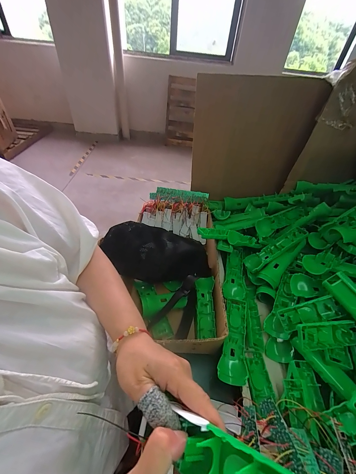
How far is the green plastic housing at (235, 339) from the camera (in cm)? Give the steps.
Edge pixels: (232, 300), (232, 385)
Actual size ≈ 17.4 cm
Size in the image = 385 − 300 = 85 px
Focal length ≈ 210 px
Distance = focal length × actual size ÷ size in the image = 210 × 17.4 ÷ 85 = 43.0 cm
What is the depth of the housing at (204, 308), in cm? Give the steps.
Edge pixels: (203, 278), (205, 339)
Actual size ≈ 14.1 cm
Size in the image = √((205 − 203)² + (339 − 278)²) = 61 px
Distance = focal length × actual size ÷ size in the image = 210 × 14.1 ÷ 61 = 48.5 cm
